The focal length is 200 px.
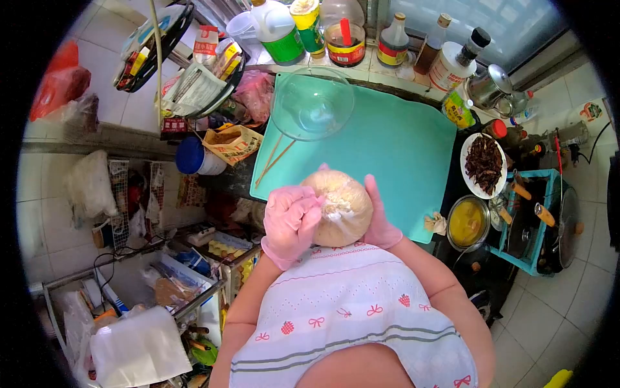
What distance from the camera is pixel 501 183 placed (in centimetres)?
48.4

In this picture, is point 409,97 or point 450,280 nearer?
point 450,280

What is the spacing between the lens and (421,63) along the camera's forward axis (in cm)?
44.1

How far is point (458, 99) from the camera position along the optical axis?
43.2cm

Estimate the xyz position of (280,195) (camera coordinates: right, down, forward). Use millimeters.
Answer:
(-59, -9, 280)

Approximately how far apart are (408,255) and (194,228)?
0.946 metres

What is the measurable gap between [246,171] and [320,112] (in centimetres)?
35.0

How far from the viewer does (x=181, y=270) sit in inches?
26.30

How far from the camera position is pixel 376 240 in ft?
1.144

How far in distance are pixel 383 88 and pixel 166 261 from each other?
112.5 centimetres

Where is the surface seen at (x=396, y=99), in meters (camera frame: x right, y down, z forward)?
(0.265, -0.359, 0.603)

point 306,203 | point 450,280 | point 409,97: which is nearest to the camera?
point 306,203

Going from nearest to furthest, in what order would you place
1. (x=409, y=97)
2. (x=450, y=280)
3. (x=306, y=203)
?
(x=306, y=203)
(x=450, y=280)
(x=409, y=97)

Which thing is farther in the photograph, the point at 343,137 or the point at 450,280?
the point at 343,137

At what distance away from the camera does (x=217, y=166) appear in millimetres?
679

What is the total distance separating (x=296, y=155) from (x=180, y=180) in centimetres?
73.6

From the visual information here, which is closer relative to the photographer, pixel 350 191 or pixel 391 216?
pixel 350 191

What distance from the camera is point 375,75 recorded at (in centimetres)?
52.7

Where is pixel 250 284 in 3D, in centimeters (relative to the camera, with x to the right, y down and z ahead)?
(-12.9, 15.2, 32.6)

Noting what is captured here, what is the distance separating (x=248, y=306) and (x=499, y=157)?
0.845m

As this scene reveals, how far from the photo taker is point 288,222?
27.3 cm

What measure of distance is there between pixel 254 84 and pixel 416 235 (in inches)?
30.78

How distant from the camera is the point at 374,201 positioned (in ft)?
1.076
